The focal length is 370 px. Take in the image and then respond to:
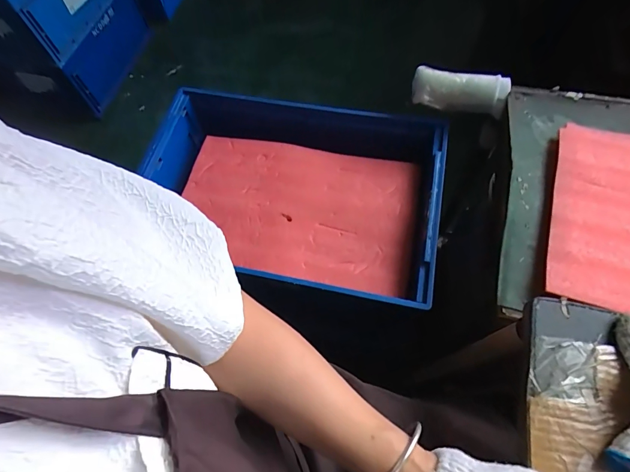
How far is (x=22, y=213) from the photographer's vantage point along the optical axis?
0.141 meters

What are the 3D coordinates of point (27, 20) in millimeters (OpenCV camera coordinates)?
(-805, -605, 1040)

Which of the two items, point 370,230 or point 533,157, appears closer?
point 533,157

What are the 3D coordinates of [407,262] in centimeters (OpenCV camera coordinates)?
(15.0, 4.2, 60.4)

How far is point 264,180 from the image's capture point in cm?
71.4

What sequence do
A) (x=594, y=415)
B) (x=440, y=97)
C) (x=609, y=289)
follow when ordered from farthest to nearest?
(x=440, y=97), (x=609, y=289), (x=594, y=415)

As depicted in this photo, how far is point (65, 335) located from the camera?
168 millimetres

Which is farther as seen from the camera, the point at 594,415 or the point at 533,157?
the point at 533,157

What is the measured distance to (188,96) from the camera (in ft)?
2.376

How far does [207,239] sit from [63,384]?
5.00 inches

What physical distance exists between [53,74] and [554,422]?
1.523 meters

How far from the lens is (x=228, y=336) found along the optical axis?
0.241 meters

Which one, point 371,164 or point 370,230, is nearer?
point 370,230

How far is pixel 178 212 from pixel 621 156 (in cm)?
57.2

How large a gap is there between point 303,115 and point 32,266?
613 mm

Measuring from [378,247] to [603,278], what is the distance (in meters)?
0.313

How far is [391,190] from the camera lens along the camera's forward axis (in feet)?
2.248

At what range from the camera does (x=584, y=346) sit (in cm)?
31.8

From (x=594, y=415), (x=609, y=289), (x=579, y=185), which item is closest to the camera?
(x=594, y=415)

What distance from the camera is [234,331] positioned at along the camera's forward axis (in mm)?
243

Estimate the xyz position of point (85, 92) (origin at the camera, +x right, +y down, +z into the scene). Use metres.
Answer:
(-0.816, -0.510, 1.321)

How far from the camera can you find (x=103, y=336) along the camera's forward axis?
17.6 centimetres

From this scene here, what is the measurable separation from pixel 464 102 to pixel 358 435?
1.804ft
